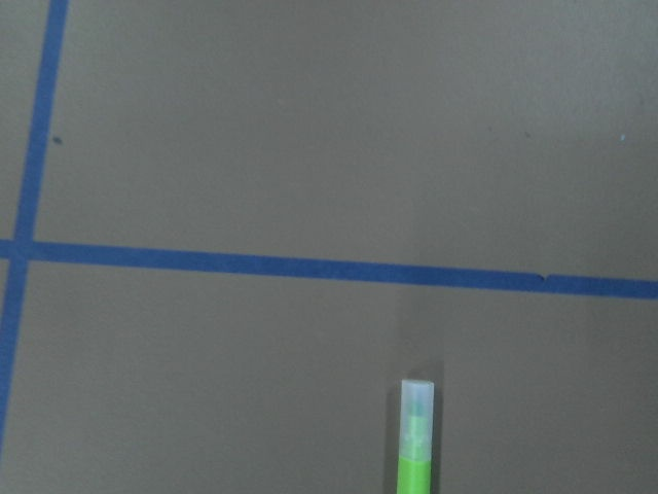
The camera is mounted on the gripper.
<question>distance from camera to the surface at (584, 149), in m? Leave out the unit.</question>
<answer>0.259</answer>
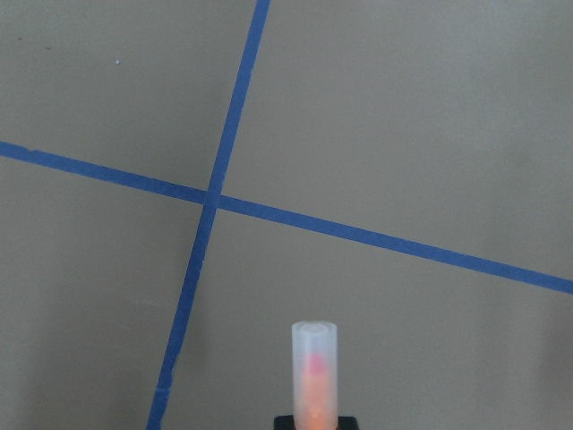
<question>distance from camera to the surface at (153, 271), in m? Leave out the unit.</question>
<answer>0.297</answer>
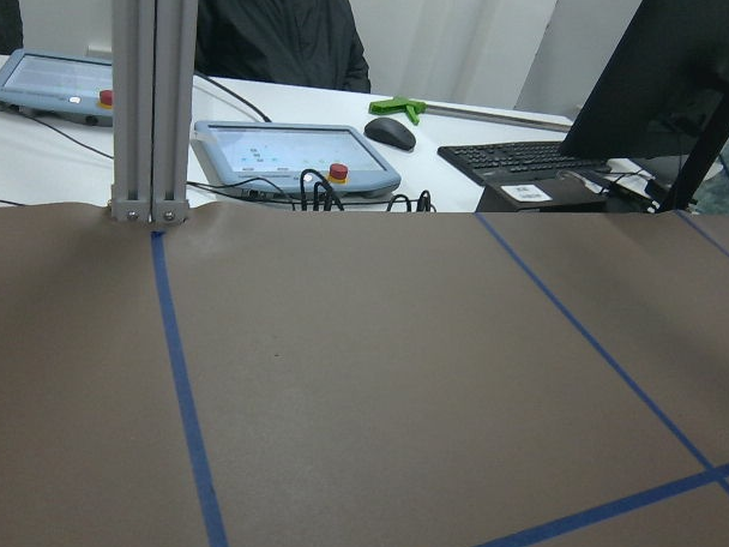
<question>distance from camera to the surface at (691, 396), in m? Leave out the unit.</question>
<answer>0.530</answer>
